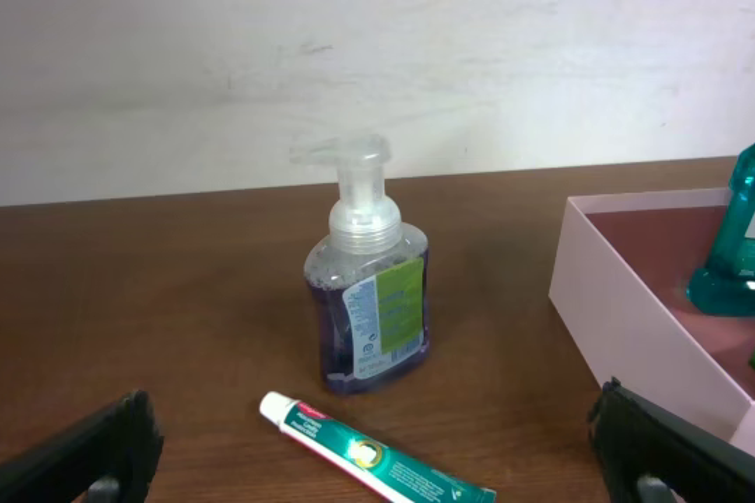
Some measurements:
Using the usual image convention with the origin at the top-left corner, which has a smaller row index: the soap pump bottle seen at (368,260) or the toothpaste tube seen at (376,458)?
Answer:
the soap pump bottle
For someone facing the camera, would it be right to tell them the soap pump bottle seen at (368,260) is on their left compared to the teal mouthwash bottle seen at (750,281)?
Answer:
no
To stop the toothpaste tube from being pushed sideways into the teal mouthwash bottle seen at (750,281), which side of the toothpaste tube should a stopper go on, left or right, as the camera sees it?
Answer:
right
